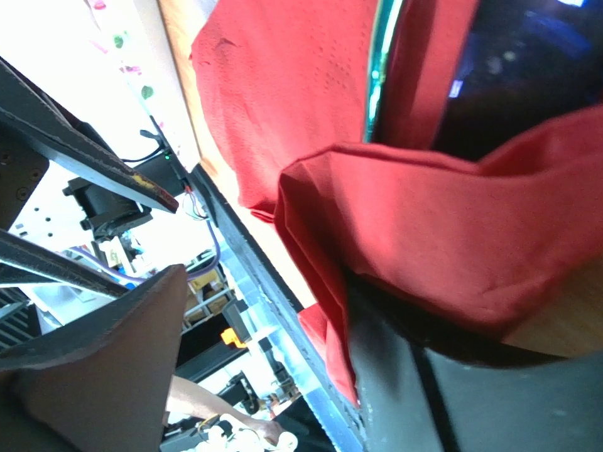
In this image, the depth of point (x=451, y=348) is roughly 7 cm.
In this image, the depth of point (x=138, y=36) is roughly 33 cm.
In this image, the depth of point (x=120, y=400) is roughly 8 cm.
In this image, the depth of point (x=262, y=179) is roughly 18 cm.
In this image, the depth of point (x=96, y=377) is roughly 7 cm.
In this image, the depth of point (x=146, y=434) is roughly 10 cm.
